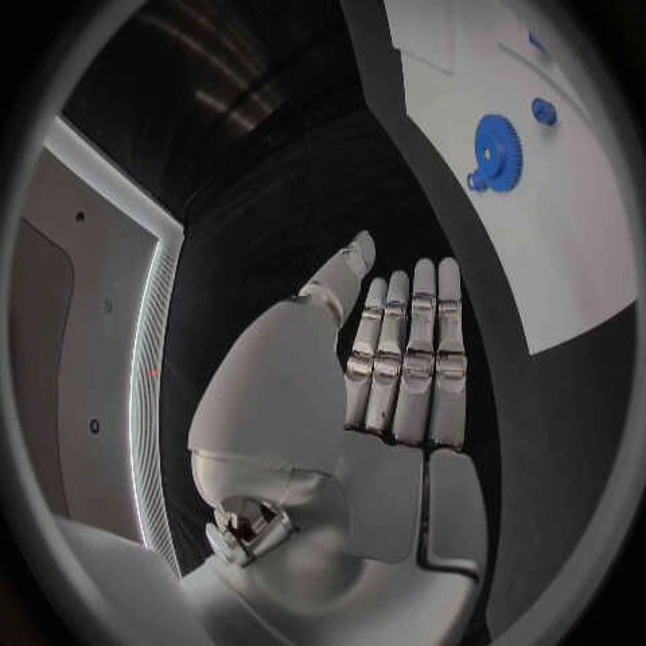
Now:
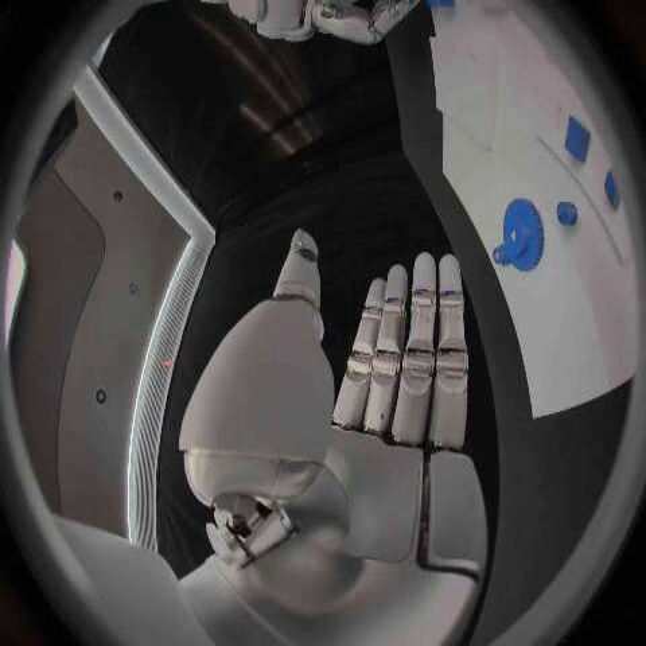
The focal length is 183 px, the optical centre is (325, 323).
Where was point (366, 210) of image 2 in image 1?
[334, 173]
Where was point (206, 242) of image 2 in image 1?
[175, 240]
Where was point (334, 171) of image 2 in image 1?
[298, 140]
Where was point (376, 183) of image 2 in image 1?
[342, 145]
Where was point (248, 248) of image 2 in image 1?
[217, 235]
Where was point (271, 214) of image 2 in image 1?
[237, 196]
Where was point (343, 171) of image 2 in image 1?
[307, 138]
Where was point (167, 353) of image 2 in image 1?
[152, 362]
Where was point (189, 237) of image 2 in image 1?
[156, 239]
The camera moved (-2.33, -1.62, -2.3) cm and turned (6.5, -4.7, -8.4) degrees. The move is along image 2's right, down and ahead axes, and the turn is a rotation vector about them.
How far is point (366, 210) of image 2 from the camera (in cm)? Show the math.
Match in image 1: (334, 173)
Lens distortion: too large to triangulate
Depth ≈ 87.8 cm
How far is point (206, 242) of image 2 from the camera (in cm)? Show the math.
Match in image 1: (175, 240)
Lens distortion: too large to triangulate
Depth ≈ 148.7 cm
